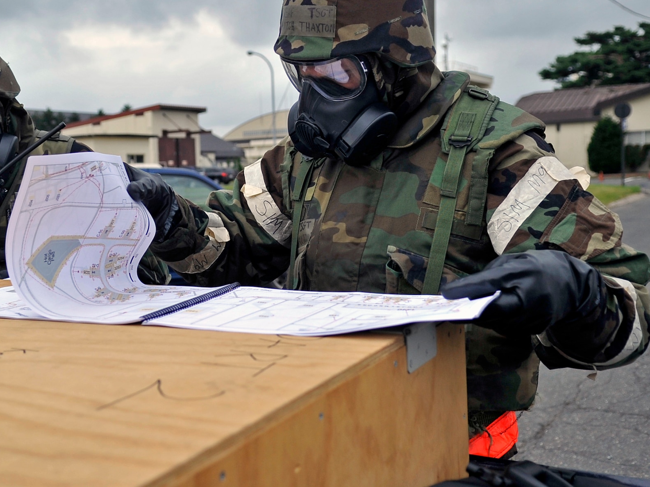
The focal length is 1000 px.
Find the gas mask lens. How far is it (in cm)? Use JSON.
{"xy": [329, 75], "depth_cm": 186.5}
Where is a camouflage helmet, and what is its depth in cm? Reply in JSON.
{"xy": [355, 11], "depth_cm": 183.5}
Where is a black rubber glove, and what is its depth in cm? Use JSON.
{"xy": [532, 290], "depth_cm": 136.9}
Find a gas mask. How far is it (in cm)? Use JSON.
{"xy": [338, 110], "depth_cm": 185.3}
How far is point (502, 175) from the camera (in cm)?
171.1
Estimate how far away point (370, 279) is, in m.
1.80
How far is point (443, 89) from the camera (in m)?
1.88
